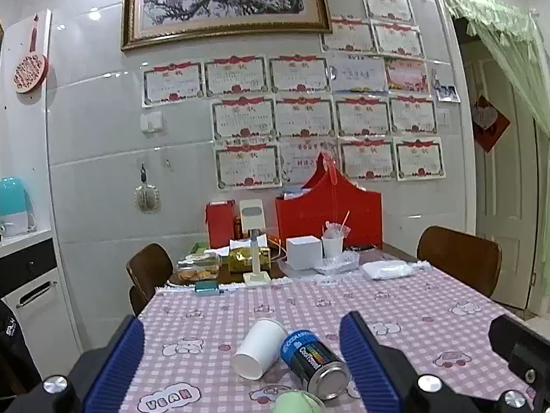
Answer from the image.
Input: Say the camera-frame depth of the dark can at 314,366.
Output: ~39.1 cm
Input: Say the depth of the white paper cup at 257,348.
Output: ~47.1 cm
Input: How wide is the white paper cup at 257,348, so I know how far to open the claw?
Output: ~6.4 cm
